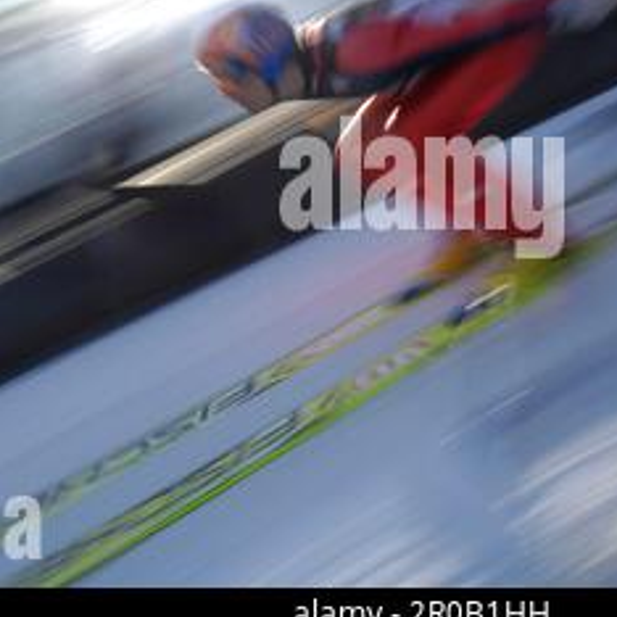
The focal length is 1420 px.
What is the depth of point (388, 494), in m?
3.918
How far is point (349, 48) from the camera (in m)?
3.830
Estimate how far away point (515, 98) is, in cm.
392.0
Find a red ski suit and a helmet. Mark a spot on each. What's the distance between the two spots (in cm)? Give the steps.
Red ski suit: at (431, 75), depth ≈ 388.0 cm
Helmet: at (249, 46), depth ≈ 379.1 cm
Offset in the image plane ≈ 49.1 cm
Depth offset = 388.0 - 379.1 = 8.9 cm
Total distance = √(offset in the image plane² + depth offset²) = √(49.1² + 8.9²) = 49.9 cm
